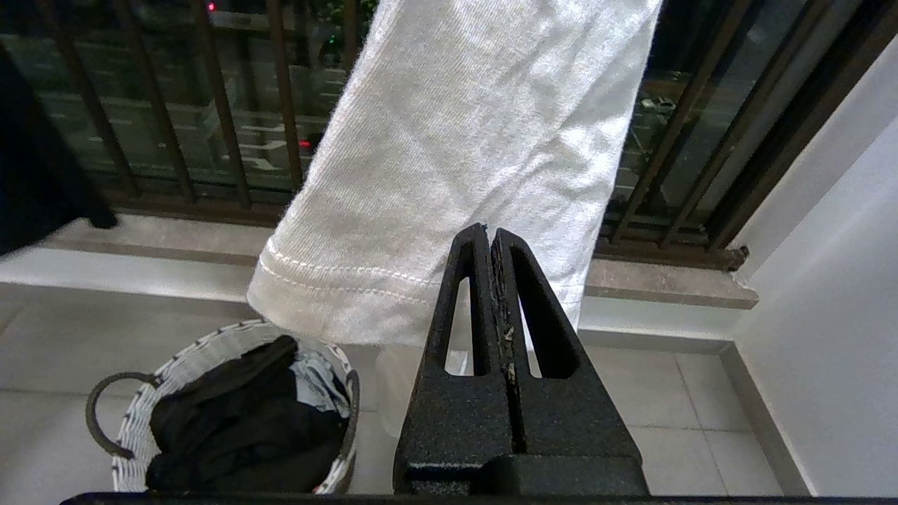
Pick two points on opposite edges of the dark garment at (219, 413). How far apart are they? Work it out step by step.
Physical size ≈ 30.0 cm
Edges: (152, 413), (338, 414)
Size in pixels = √((338 - 152)² + (414 - 413)²) = 186 px
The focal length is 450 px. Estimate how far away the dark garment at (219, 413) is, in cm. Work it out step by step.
Depth = focal length · physical size / size in pixels = 450 · 30.0 / 186 = 72.6 cm
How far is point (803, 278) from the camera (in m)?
1.031
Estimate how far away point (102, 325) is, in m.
1.148
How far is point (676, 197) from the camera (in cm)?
107.3
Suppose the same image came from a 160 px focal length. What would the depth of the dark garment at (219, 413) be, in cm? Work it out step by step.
Depth = focal length · physical size / size in pixels = 160 · 30.0 / 186 = 25.8 cm
